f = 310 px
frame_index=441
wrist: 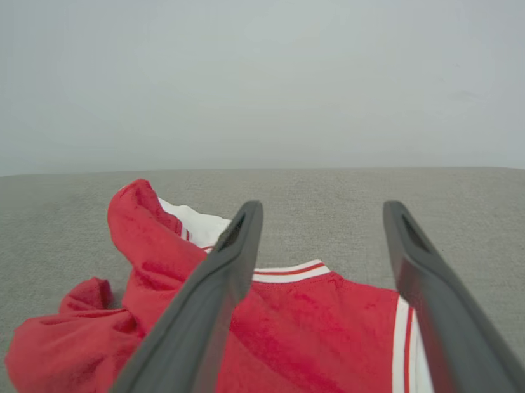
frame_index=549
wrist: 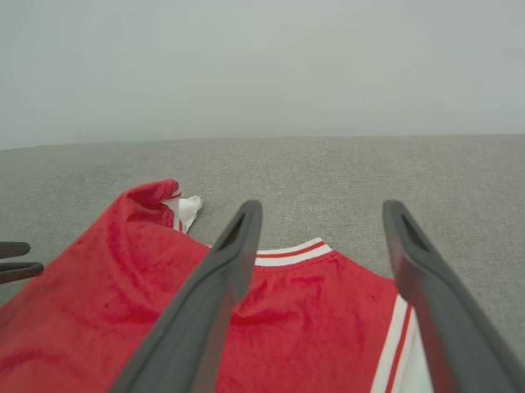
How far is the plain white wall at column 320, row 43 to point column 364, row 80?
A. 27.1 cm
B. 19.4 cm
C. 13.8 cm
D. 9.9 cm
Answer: D
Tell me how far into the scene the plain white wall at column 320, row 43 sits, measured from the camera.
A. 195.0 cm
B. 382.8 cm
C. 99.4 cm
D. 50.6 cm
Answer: D
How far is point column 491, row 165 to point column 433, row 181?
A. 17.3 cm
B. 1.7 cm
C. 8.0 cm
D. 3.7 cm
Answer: C
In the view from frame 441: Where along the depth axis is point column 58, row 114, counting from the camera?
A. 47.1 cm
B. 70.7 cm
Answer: B
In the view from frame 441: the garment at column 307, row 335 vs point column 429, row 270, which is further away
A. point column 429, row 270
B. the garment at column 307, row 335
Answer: B
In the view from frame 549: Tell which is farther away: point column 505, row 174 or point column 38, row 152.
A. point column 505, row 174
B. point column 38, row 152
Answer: B
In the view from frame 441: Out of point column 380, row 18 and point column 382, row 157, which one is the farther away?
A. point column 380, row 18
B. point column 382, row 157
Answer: B
